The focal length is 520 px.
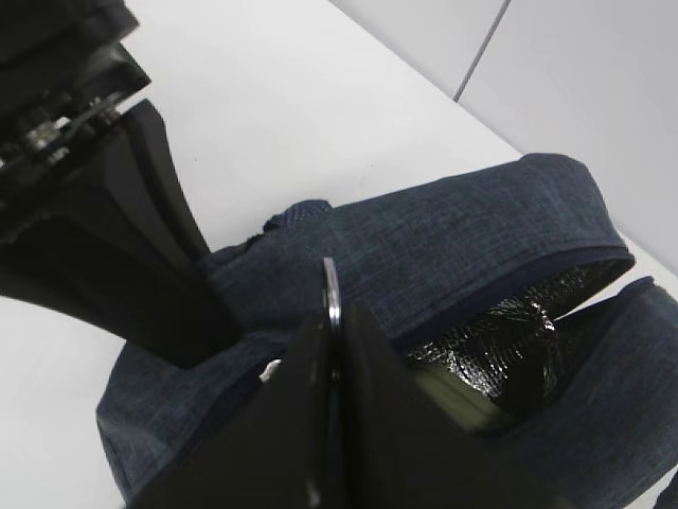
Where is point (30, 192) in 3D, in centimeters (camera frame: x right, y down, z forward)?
(-9.5, -1.3, 16.0)

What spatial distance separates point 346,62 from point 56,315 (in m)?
0.396

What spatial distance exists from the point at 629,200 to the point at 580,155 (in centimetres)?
6.1

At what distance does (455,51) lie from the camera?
54.7 cm

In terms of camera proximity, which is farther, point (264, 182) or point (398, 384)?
point (264, 182)

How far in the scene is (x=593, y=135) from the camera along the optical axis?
18.94 inches

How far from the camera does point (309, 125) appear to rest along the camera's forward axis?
504mm

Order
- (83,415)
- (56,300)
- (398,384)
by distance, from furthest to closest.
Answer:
(83,415)
(56,300)
(398,384)

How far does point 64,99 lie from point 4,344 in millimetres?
218

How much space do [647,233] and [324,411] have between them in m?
0.498

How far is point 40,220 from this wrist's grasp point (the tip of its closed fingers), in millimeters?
106

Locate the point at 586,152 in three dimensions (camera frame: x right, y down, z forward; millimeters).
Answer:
(231, -78, 494)

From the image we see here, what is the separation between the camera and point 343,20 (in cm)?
63.4

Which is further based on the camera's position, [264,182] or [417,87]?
[417,87]

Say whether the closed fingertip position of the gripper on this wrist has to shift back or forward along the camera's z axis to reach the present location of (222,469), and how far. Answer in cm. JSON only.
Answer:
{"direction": "back", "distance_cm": 5.8}

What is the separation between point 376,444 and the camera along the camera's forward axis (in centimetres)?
6.9

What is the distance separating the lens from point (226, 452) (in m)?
0.067

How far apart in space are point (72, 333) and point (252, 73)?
314 millimetres

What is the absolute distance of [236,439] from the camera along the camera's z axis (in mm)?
70

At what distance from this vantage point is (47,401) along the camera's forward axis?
302 mm

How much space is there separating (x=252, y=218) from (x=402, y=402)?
1.146 ft

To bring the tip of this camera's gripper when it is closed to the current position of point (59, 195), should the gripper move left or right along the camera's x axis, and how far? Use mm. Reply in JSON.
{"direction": "left", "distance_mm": 86}

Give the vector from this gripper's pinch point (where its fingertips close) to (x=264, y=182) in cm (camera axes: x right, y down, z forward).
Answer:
(-6.5, -7.0, 32.4)

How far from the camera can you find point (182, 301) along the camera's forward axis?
183 mm

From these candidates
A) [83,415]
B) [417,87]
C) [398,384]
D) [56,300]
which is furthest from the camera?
[417,87]

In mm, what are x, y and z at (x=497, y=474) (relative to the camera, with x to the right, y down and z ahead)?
(18, 28, 62)

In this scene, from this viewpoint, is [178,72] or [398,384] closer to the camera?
[398,384]
